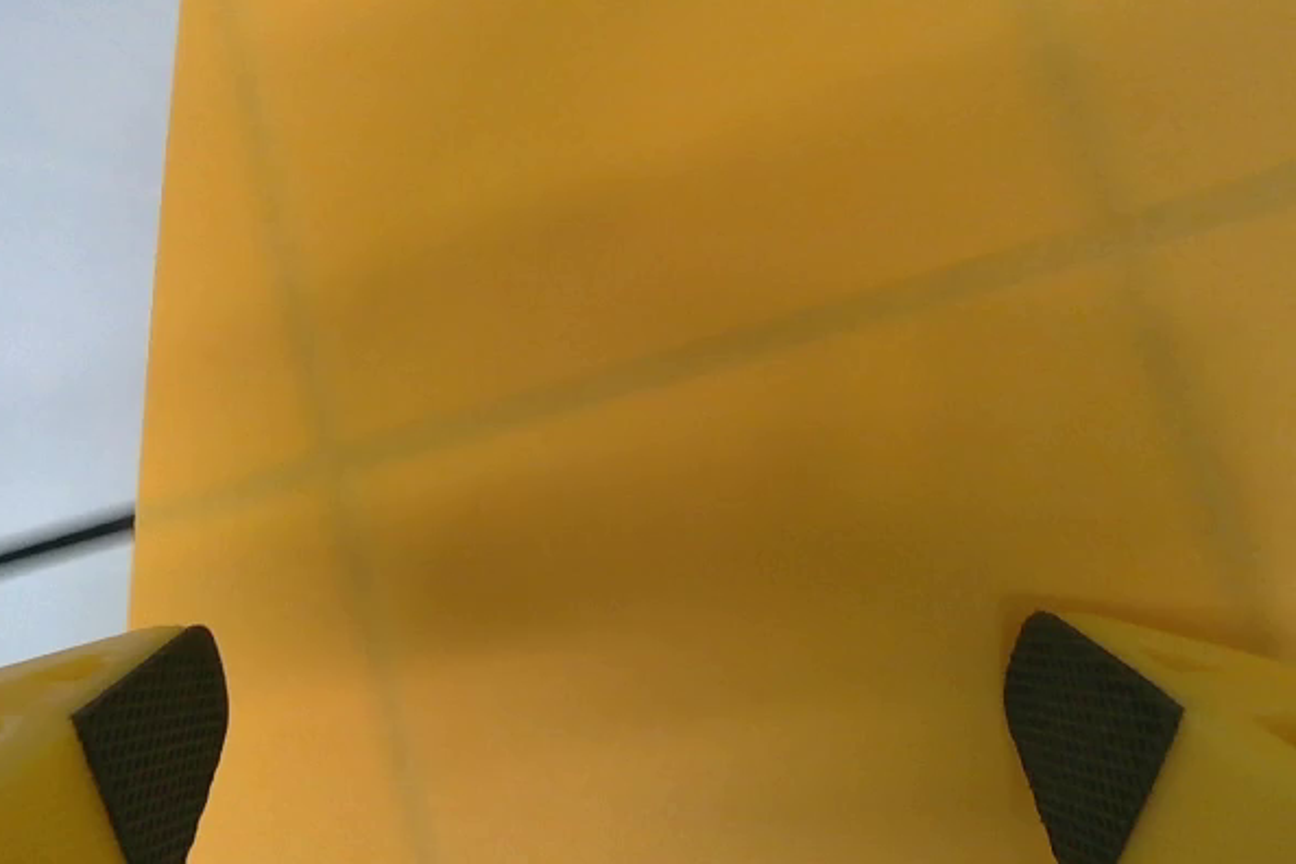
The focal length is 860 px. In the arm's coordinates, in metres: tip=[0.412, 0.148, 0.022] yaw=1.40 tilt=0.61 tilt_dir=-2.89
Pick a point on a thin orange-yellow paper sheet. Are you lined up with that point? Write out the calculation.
Thin orange-yellow paper sheet: pixel (725, 276)
Going straight down, the gripper lands at: (644, 639)
Offset right in the picture ≈ 0.011 m
Offset up in the picture ≈ 0.043 m
Picture right, in the arm's axes = (cos(yaw), sin(yaw)) = (cos(1.40), sin(1.40)) = (0.170, 0.985)
Picture up, in the arm's axes = (-sin(yaw), cos(yaw)) = (-0.985, 0.170)
Move = offset right × picture right + offset up × picture up = 0.011 × (0.170, 0.985) + 0.043 × (-0.985, 0.170) = (-0.040, 0.018) m
Goal = tip + move = (0.412, 0.148) + (-0.040, 0.018) = (0.372, 0.166) m
Length of the move = √((-0.040)² + 0.018²) = 0.044 m
Lined up (within 0.02 m)? 0.044 ≥ 0.02, so no
